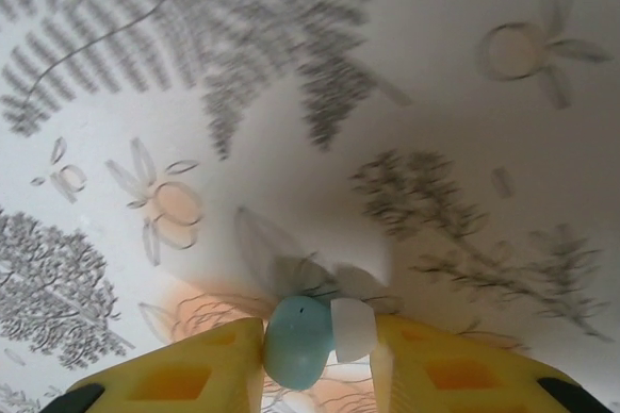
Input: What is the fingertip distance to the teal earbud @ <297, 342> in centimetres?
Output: 0.9 centimetres.
